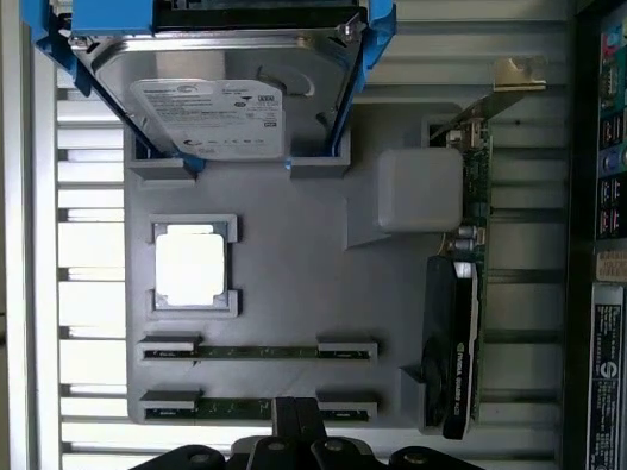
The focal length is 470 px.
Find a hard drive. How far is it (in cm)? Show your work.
Position in the image: (217, 105)
Edge pixels: (102, 87), (351, 82)
Span in pixels = √((351 - 102)² + (87 - 82)²) = 249 px
Physical span ≈ 9.9 cm
Depth = focal length · physical span / span in pixels = 470 · 9.9 / 249 = 18.7 cm
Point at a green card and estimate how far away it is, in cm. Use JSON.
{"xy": [461, 343], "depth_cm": 22.7}
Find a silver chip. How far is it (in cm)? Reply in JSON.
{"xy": [193, 265], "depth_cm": 29.0}
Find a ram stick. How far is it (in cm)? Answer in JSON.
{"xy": [224, 409], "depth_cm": 29.3}
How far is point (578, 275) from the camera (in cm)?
28.5
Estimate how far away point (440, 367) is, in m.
0.243
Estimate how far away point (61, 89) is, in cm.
31.1
